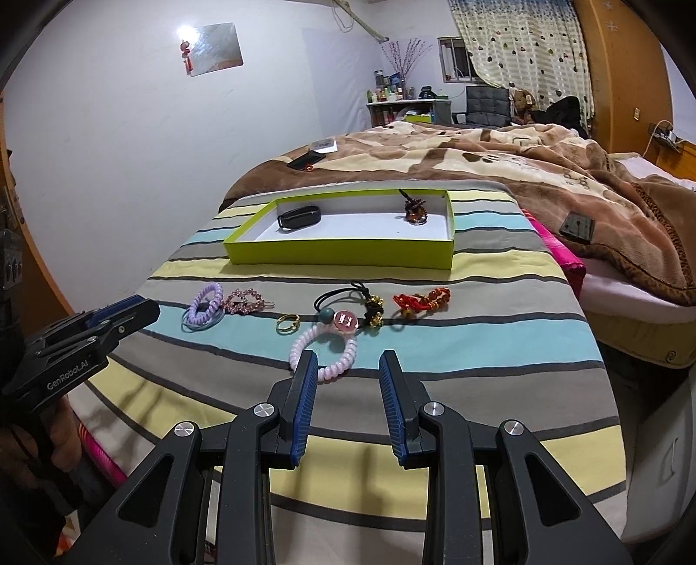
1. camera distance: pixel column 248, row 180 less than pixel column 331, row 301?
no
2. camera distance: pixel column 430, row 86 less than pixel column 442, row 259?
no
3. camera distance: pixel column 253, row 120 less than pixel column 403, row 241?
no
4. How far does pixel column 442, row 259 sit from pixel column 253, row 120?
around 1797 millimetres
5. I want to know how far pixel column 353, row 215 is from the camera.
around 386 millimetres
